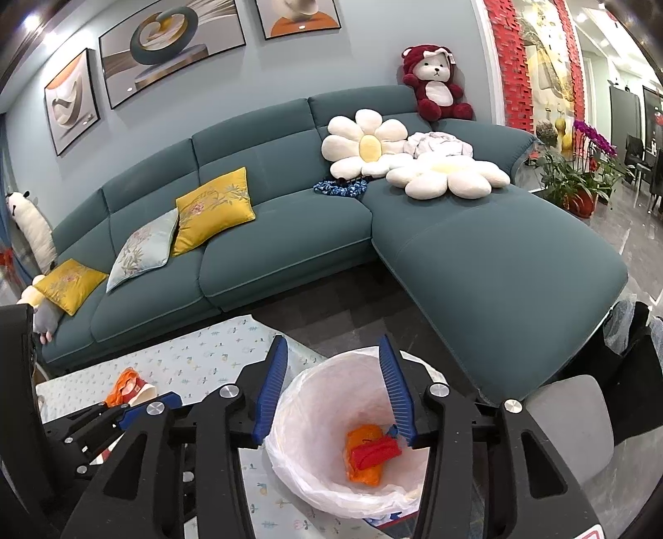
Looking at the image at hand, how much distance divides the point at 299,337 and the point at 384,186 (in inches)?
29.12

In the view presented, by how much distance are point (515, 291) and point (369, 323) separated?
63.7 centimetres

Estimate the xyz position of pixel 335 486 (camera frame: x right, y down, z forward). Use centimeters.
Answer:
(0.3, 34.0, 32.0)

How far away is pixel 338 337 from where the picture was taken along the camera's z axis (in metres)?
1.02

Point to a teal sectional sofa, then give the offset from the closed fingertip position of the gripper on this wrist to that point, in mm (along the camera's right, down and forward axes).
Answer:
(290, 232), offset (-157, -206, 796)

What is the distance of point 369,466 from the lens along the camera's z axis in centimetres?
40.3

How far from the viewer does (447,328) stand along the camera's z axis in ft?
1.79

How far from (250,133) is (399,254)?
109.5 centimetres

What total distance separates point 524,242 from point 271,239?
2.748 feet

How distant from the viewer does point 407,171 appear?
3.032 feet

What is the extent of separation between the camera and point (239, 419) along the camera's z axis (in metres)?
0.07

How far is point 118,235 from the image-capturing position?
1156mm

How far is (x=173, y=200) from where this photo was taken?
119.5 cm

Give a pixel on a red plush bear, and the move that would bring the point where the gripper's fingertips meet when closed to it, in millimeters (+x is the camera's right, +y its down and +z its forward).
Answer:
[435, 87], offset (665, -1280, 1101)

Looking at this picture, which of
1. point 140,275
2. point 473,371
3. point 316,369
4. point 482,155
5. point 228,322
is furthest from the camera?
point 482,155

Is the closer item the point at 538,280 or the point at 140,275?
the point at 538,280

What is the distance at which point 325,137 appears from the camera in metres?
1.29

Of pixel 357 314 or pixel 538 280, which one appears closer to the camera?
pixel 538 280

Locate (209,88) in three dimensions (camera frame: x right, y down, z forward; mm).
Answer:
(-737, -1136, 1091)
